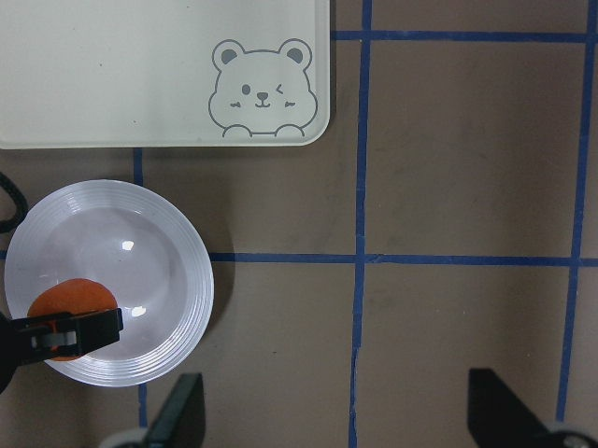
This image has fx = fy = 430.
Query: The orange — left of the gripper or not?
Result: Yes
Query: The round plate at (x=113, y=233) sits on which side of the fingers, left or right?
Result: Left
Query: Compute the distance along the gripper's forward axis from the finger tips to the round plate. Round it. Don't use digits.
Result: Thirty-two centimetres
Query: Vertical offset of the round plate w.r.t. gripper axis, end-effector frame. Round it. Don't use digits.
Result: Up by two centimetres
